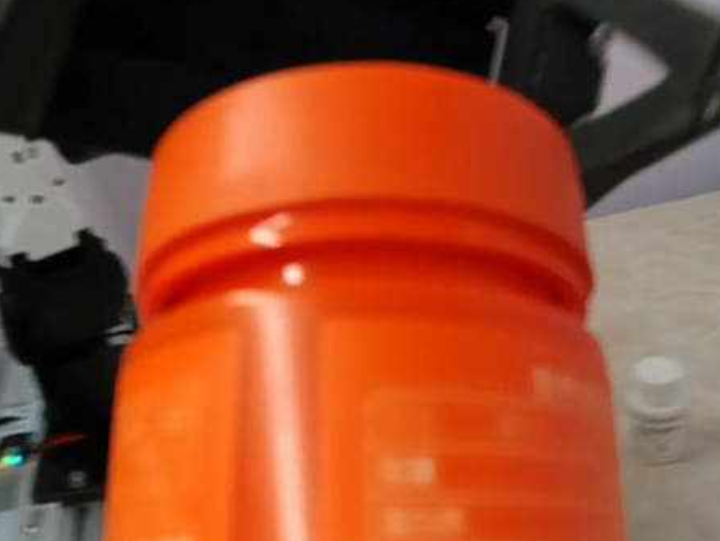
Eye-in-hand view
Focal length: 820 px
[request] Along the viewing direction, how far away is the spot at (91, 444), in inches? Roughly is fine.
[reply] 22 in.
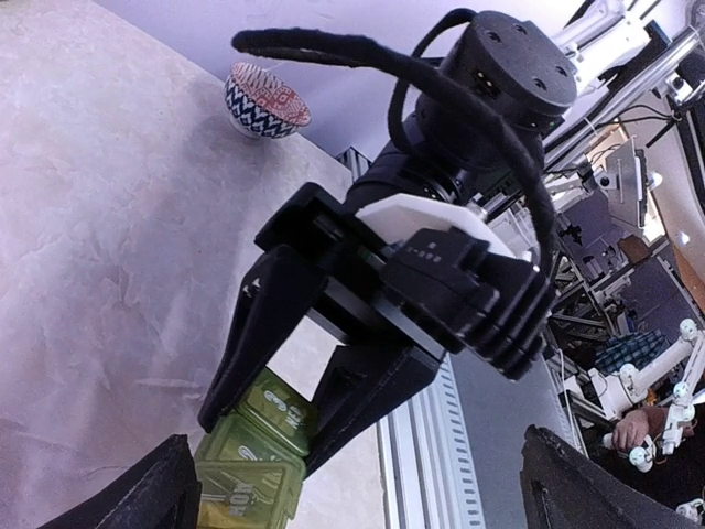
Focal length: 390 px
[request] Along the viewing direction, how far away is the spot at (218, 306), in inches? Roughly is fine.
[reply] 10 in.
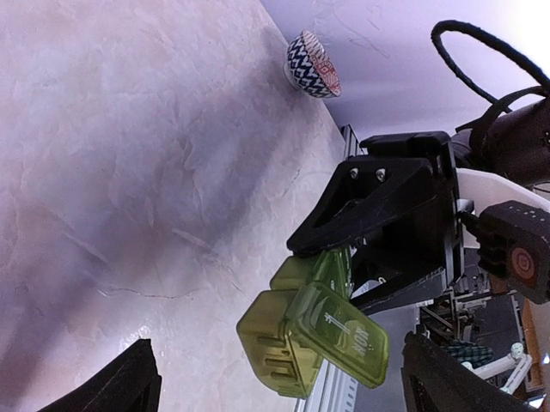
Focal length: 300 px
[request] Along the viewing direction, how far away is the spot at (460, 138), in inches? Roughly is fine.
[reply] 8 in.
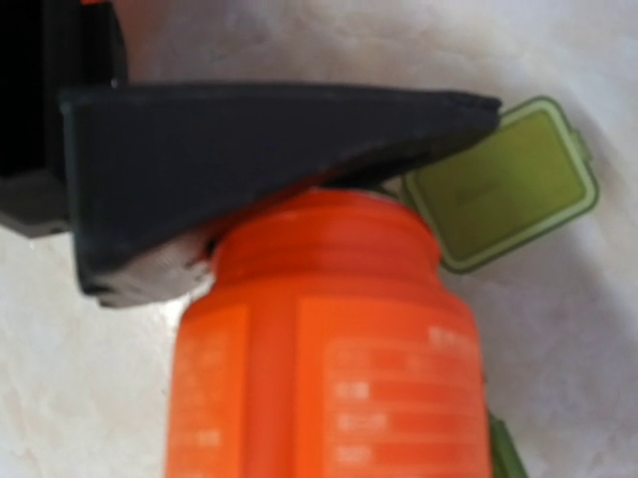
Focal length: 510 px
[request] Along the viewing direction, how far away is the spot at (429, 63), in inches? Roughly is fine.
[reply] 5 in.
